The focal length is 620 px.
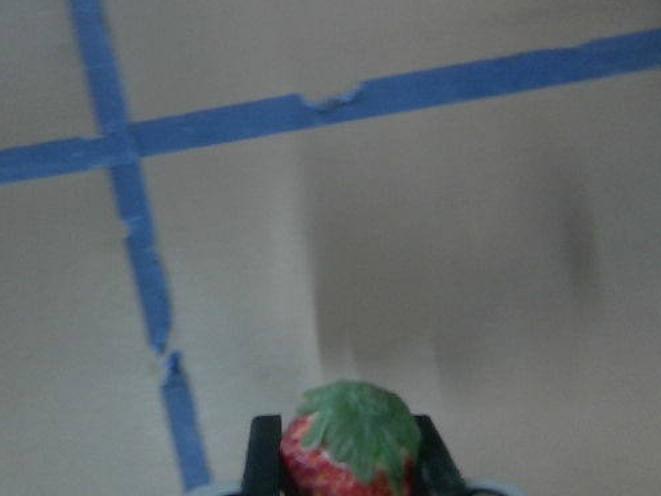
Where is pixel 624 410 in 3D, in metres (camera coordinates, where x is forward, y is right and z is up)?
(0.184, 0.084, -0.046)

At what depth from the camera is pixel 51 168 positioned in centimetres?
17.5

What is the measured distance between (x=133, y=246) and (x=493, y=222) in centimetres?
10.3

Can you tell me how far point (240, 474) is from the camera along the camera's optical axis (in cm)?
19.4

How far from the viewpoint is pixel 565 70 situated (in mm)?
164

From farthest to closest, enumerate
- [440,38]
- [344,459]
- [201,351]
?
[201,351] → [440,38] → [344,459]

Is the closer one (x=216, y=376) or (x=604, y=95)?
(x=604, y=95)

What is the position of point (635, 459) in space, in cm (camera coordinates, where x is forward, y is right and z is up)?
(18.7, 8.9, -6.2)

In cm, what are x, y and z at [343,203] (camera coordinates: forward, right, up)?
(17.4, 0.3, 1.3)

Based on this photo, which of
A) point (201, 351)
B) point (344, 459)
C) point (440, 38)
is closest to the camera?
point (344, 459)

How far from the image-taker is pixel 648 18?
16.0 centimetres

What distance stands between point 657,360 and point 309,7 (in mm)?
138

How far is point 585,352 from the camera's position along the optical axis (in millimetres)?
181

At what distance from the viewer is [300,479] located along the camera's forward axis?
0.127 m

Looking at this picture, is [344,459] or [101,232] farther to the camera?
[101,232]

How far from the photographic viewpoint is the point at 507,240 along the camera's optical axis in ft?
0.573

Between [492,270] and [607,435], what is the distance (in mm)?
60

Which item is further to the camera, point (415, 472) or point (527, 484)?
point (527, 484)

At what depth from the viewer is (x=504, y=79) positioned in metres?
0.165

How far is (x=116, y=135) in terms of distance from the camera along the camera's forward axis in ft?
0.564

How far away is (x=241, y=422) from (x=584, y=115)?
13.1cm

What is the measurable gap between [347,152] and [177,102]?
4.9cm

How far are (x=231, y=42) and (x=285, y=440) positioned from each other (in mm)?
104
